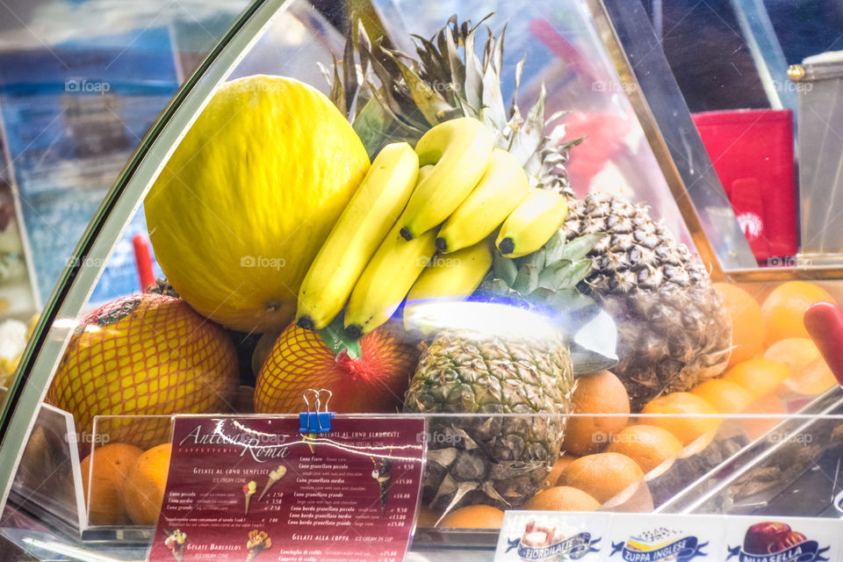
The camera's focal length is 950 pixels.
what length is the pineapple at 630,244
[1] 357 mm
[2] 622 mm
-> 1
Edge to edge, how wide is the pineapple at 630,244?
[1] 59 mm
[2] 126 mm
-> 2
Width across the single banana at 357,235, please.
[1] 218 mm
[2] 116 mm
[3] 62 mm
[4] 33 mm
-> 4
